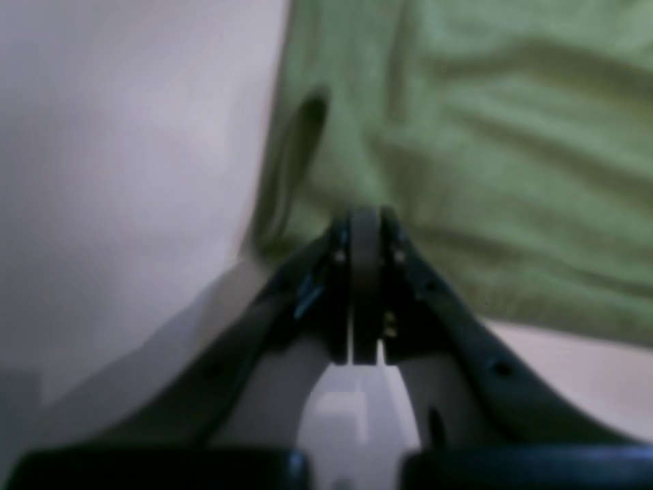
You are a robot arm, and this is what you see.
Q1. How far from the camera would you say the surface at <124, 73> is?
(A) 6.0 in
(B) 12.8 in
A1. (A)

Q2. Check whether the surface at <419, 299> lies at a greater depth than the surface at <611, 30>.
(A) No
(B) Yes
A2. (A)

Q3. Estimate how far from the lens the surface at <286, 96> is.
(A) 4.3 in
(B) 6.5 in
A3. (B)

Q4. What's the depth of the surface at <55, 198> in this frame?
(A) 5.5 in
(B) 2.7 in
A4. (A)

Q5. Please report the distance between the lens and the surface at <34, 109>.
(A) 5.6 in
(B) 10.2 in
(C) 1.7 in
(D) 3.1 in
A5. (A)

